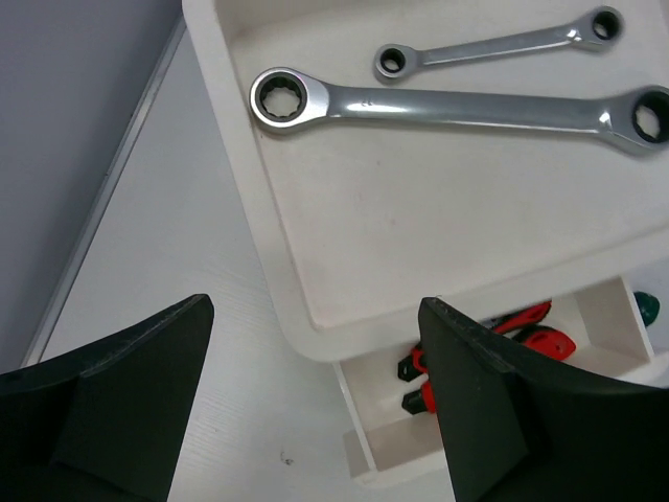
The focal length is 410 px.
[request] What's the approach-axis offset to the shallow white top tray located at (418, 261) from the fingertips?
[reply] 5.4 centimeters
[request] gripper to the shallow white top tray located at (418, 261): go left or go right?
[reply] right
